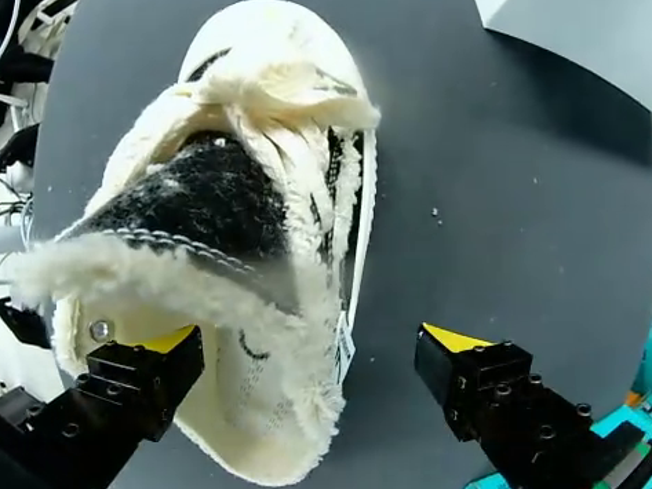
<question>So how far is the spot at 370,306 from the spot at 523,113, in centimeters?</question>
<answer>About 16.5 centimeters apart.</answer>
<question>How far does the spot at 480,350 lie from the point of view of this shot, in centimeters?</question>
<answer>8.0 centimeters or so.</answer>
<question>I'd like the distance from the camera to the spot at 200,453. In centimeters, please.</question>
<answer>17.5 centimeters or so.</answer>
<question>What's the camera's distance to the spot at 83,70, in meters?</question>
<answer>Approximately 0.142 meters.</answer>
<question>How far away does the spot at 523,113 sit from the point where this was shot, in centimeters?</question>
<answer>Roughly 15.0 centimeters from the viewpoint.</answer>
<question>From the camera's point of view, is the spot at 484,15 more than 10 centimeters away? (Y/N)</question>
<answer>Y</answer>
